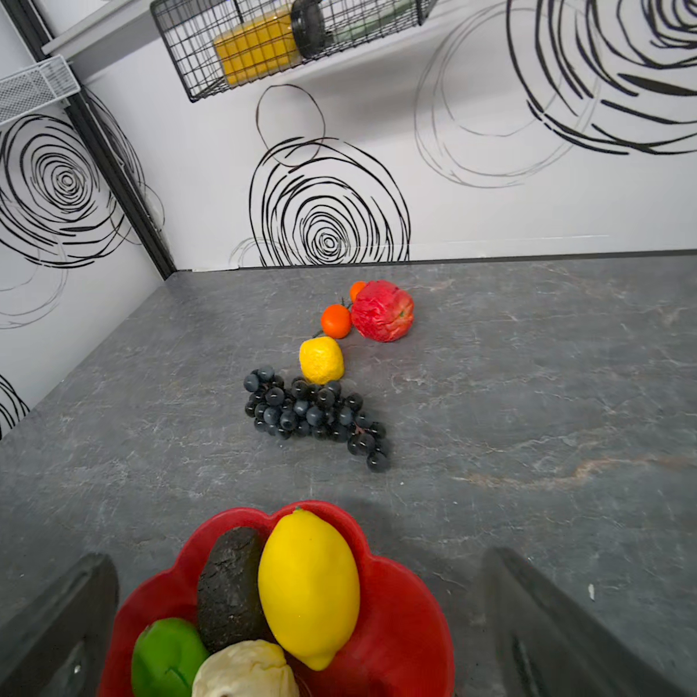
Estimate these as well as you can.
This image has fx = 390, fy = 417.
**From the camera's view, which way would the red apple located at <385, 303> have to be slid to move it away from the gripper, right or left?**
Right.

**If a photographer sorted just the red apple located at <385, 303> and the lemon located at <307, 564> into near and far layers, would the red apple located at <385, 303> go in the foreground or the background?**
The background.

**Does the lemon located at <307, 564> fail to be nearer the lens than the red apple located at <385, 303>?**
No.

